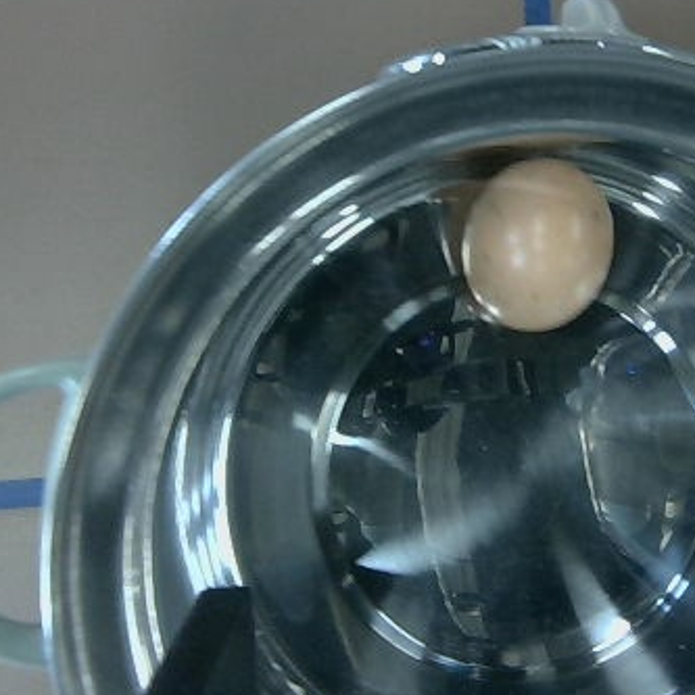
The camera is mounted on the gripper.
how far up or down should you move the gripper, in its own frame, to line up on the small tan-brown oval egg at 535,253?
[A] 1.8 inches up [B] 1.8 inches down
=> A
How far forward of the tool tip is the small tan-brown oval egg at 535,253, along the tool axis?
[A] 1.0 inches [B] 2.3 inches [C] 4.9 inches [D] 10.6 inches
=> C
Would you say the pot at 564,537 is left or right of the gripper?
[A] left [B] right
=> B
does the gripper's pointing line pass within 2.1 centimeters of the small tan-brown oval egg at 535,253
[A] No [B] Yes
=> A
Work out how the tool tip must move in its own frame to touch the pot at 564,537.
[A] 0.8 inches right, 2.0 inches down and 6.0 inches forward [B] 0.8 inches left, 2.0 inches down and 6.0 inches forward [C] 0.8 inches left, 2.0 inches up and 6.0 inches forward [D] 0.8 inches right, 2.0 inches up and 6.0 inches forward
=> A
